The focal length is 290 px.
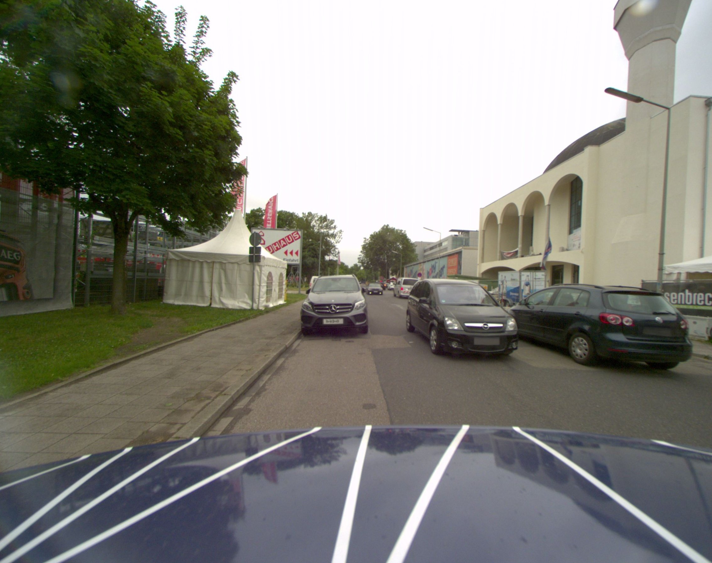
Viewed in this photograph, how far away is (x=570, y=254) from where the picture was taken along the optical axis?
70.5 feet

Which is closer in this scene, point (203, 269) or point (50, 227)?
point (50, 227)

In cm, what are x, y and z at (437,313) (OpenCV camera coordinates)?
(181, 71, 628)

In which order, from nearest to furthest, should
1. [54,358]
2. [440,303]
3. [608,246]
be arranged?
[54,358] < [440,303] < [608,246]

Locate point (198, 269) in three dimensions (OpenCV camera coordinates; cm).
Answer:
(-666, -51, 1257)

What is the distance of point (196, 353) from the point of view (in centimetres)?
614

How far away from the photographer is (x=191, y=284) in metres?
12.5

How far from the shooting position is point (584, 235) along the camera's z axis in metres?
19.8

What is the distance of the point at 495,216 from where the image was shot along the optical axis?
36871mm

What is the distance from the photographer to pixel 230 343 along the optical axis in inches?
283

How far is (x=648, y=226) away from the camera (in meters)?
16.0

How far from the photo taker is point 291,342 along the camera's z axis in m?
7.55

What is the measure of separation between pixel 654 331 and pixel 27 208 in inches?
565

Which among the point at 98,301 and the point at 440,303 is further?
the point at 98,301

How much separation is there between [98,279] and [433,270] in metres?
55.3

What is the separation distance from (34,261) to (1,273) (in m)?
0.86

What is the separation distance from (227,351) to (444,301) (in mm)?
6086

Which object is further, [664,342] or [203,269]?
[203,269]

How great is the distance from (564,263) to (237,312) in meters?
26.3

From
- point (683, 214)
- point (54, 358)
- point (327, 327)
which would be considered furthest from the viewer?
point (683, 214)

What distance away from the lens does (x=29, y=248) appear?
8.33 meters

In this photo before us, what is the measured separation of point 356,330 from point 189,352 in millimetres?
3861

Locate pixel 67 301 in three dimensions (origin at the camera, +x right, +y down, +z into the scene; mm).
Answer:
(-9021, 642, 9458)
